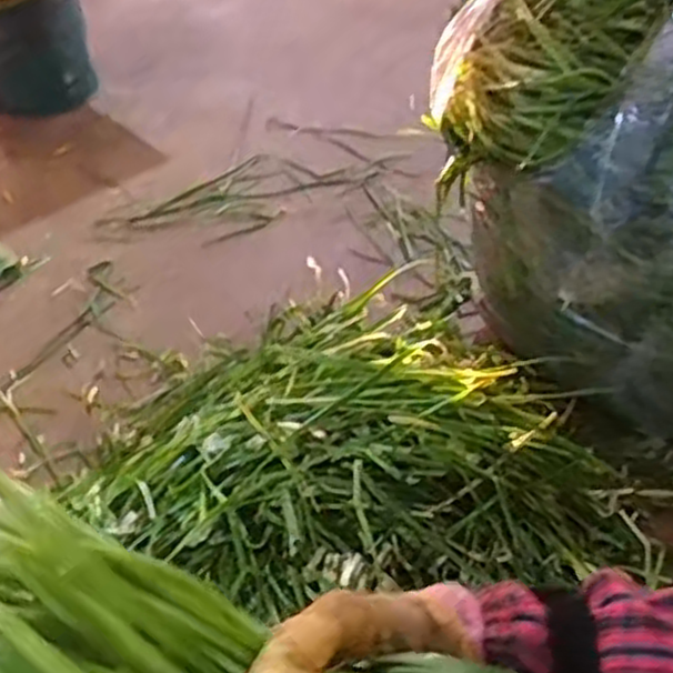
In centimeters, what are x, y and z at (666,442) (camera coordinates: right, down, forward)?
(45.3, 14.6, 114.1)

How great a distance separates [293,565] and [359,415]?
7.11 inches

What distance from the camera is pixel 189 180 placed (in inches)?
72.64

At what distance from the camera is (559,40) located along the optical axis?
94.2 cm

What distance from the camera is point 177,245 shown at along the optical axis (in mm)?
1681

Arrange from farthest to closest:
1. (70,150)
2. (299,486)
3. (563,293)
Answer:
1. (70,150)
2. (563,293)
3. (299,486)

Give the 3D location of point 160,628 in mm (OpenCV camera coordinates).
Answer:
(-71, 118, 332)

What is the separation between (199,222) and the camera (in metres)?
1.752

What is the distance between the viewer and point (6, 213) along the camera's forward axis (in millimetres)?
1883

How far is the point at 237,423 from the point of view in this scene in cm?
97.0

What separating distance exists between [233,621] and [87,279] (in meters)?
1.372

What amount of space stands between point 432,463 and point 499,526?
105mm

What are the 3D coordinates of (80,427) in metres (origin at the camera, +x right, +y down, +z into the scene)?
(-0.391, 0.143, 1.310)

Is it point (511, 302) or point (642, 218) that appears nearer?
point (642, 218)

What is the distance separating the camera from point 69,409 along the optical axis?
134.2 cm

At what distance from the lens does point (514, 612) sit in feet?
1.235

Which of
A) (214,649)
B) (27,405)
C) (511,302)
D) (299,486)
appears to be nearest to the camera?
(214,649)

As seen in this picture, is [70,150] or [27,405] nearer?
[27,405]

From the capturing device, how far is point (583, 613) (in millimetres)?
391

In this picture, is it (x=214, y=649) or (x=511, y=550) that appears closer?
(x=214, y=649)

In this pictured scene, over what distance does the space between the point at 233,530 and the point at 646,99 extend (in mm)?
603

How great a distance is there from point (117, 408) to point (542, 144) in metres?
0.764

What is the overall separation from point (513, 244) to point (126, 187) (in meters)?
1.045
